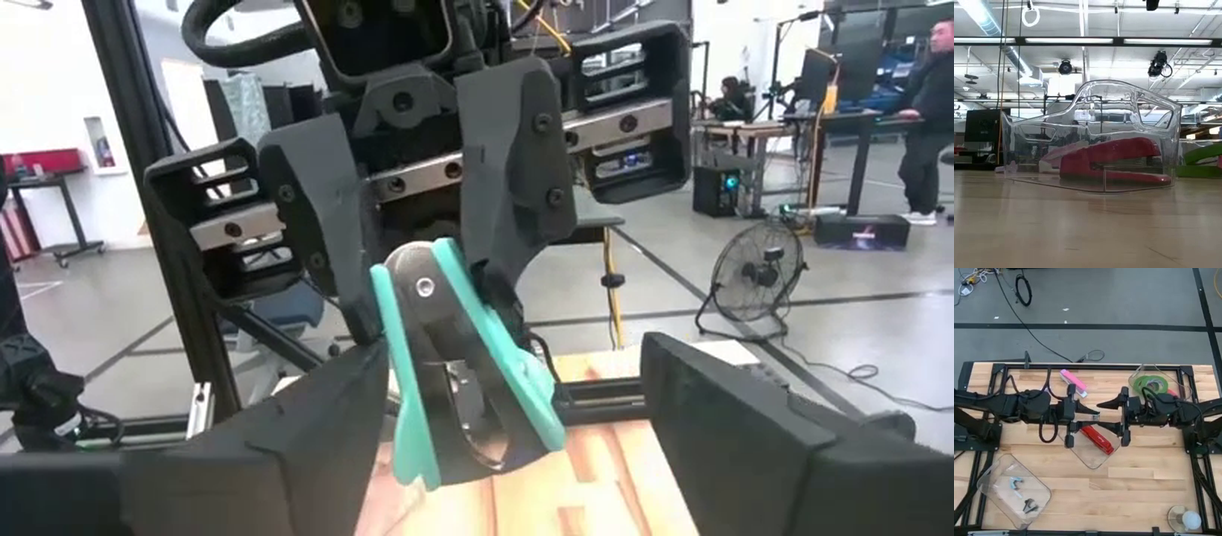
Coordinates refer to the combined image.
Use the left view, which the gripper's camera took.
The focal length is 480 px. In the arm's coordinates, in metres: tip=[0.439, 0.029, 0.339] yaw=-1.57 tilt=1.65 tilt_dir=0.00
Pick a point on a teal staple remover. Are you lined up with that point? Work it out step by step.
Teal staple remover: pixel (447, 372)
Where the gripper would land, going straight down: (518, 352)
Offset right in the image ≈ -0.016 m
Offset up in the image ≈ -0.003 m
Image right, in the arm's axes = (cos(yaw), sin(yaw)) = (cos(-1.57), sin(-1.57)) = (0.001, -1.000)
Image up, in the arm's axes = (-sin(yaw), cos(yaw)) = (1.000, 0.001)
Move = offset right × image right + offset up × image up = -0.016 × (0.001, -1.000) + (-0.003) × (1.000, 0.001) = (-0.003, 0.016) m
Goal = tip + move = (0.439, 0.029) + (-0.003, 0.016) = (0.436, 0.045) m
Length of the move = √((-0.003)² + 0.016²) = 0.016 m
Lined up (within 0.02 m)? 0.016 < 0.02, so yes
